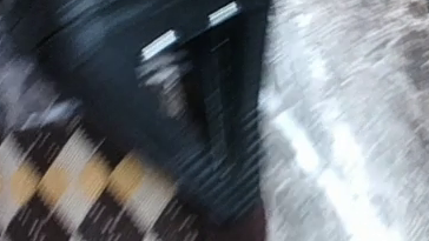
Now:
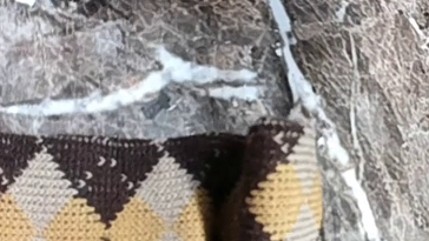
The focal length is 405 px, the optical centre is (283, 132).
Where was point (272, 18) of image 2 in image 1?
hidden
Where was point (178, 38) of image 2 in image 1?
hidden
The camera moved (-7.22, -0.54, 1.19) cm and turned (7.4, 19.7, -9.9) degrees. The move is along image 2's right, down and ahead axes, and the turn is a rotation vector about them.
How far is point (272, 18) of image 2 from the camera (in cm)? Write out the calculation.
Match in image 1: hidden, so can't triangulate
Depth by eye ≈ 12.7 cm
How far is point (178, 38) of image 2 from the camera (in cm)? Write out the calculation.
Match in image 1: hidden, so can't triangulate
Depth by eye ≈ 10.8 cm
